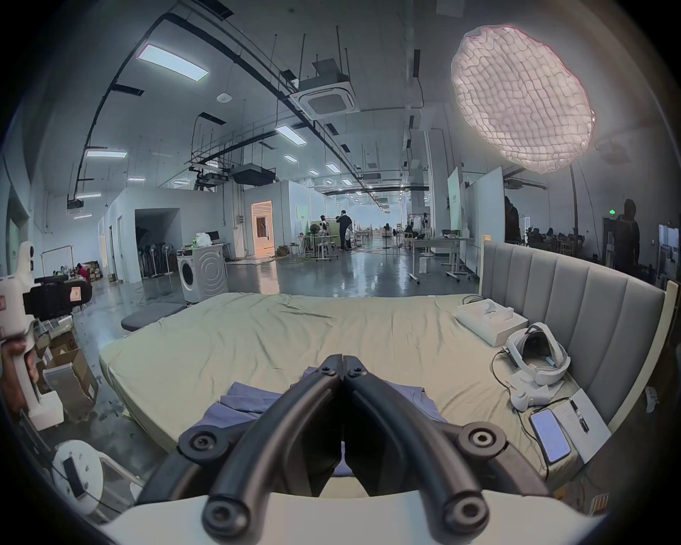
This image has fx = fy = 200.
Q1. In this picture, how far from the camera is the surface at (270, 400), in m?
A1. about 0.454 metres

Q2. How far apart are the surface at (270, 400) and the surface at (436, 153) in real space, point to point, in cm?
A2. about 686.1 centimetres

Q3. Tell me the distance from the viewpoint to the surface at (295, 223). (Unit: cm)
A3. about 749.7 centimetres

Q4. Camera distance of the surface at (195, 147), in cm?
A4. about 525.4 centimetres

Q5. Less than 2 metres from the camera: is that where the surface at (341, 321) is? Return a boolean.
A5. true

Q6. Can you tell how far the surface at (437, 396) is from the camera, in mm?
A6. about 434 millimetres

